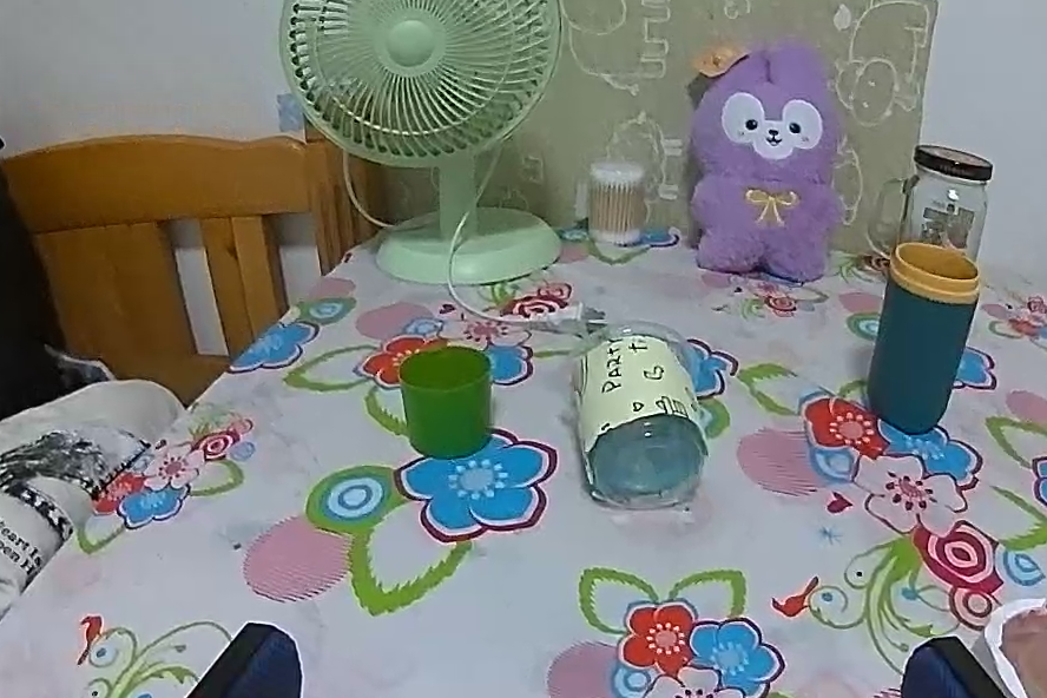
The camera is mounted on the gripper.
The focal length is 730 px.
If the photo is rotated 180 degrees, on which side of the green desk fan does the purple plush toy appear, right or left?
left
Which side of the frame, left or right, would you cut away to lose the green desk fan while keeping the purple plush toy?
left
